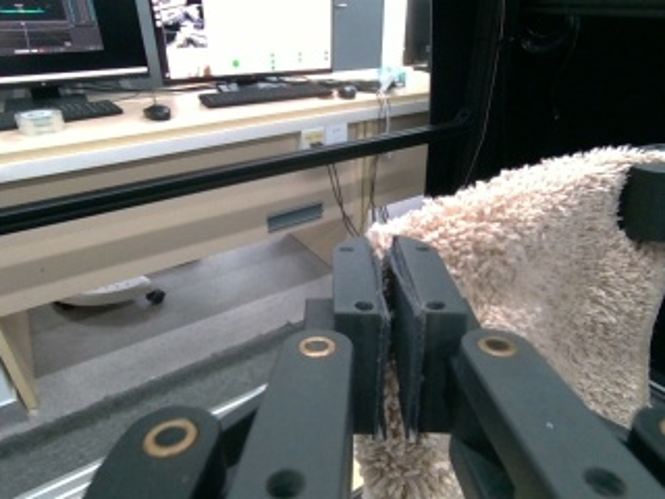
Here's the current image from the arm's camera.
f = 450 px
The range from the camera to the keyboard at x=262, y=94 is 148 cm.
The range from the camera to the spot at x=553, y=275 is 15 cm.
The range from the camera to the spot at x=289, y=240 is 218 cm.
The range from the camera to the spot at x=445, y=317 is 8 cm.
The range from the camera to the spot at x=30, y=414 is 129 cm.
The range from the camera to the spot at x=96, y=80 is 139 cm.
